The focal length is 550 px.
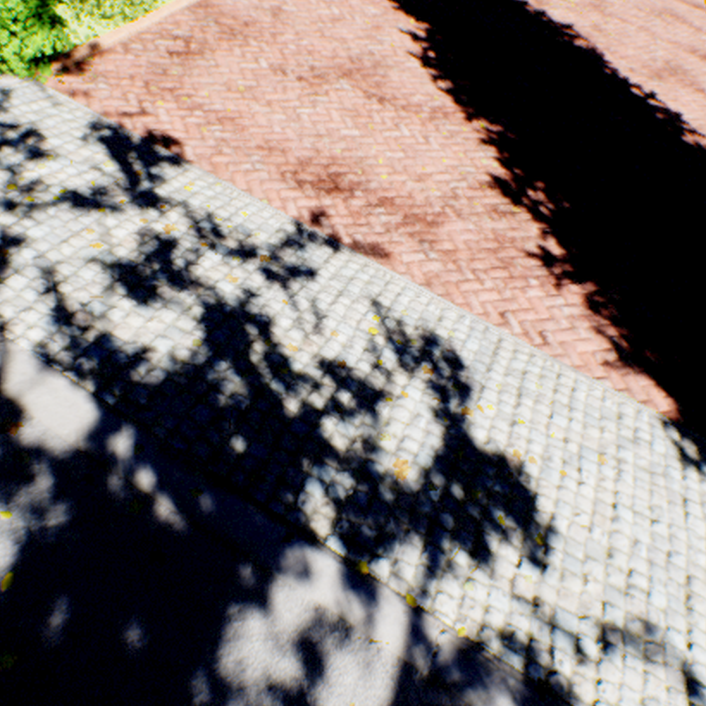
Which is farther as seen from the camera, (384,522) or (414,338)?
(414,338)

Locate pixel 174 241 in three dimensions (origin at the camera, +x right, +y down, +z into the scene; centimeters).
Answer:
(-188, -118, 565)

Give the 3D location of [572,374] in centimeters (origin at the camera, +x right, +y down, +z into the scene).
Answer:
(242, 21, 623)

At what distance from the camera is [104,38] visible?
25.1 ft

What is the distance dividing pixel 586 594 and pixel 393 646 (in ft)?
5.55

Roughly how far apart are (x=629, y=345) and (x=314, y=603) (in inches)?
192

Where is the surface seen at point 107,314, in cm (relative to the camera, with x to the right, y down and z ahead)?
(-220, -36, 483)

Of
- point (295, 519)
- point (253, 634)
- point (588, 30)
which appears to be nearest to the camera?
point (253, 634)

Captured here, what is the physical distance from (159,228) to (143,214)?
0.27 metres

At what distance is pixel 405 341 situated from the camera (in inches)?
226

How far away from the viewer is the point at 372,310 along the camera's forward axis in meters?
5.90

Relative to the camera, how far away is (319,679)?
365cm

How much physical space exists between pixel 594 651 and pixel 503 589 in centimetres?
74

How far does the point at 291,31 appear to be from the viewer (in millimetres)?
9104

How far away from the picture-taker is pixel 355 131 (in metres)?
7.89

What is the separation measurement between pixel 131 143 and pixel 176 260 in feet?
7.27

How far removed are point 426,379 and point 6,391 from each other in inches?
143

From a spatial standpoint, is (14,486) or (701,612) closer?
(14,486)

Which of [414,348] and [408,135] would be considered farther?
[408,135]

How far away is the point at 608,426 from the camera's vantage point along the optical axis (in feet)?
19.2

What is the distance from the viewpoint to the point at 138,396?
4.44 metres

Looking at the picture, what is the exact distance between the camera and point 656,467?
5.67m

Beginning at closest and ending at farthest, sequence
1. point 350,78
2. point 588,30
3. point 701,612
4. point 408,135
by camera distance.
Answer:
1. point 701,612
2. point 408,135
3. point 350,78
4. point 588,30
